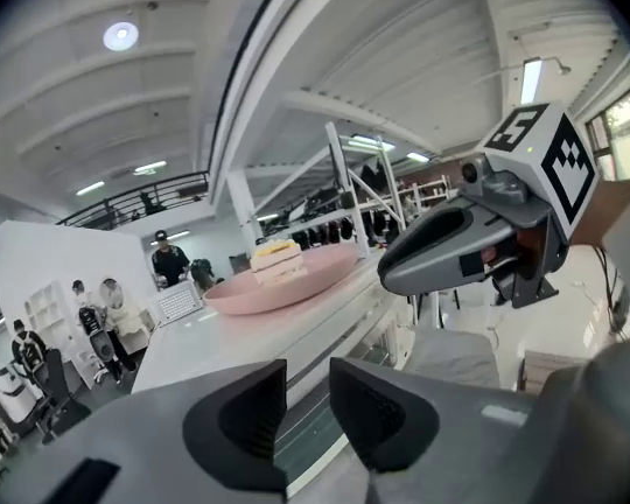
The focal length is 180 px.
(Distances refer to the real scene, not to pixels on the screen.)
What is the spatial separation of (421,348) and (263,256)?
0.422 m

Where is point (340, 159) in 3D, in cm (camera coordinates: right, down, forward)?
(15.1, -56.4, 101.7)

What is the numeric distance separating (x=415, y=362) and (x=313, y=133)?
124.80 inches

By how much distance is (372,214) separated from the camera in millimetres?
1713

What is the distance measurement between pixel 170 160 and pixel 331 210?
6788 mm

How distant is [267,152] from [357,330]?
325.7cm

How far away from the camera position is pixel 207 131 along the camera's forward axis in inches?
162.30

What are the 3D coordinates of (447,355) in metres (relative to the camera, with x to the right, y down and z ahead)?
(0.304, 0.227, 0.307)

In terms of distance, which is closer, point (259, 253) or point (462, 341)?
point (259, 253)

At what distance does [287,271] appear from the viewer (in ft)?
0.790

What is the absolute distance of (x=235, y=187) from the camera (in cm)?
251.6

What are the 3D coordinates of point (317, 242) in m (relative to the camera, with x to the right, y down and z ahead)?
(0.041, -0.141, 2.499)

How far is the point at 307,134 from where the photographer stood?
2.605 m

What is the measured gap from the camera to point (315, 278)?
7.29 inches

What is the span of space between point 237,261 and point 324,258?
562.0 centimetres

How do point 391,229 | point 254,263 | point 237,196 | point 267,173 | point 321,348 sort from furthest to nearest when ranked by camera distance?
point 267,173 > point 237,196 > point 391,229 > point 254,263 > point 321,348

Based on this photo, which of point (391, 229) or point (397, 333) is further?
point (391, 229)

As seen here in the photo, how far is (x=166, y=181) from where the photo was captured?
359.0 cm

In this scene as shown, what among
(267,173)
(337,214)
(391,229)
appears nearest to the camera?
(337,214)

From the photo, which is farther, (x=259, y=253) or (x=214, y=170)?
(x=214, y=170)

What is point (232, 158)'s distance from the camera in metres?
2.087

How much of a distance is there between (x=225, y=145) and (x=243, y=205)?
3.000 ft

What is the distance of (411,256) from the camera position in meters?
0.122
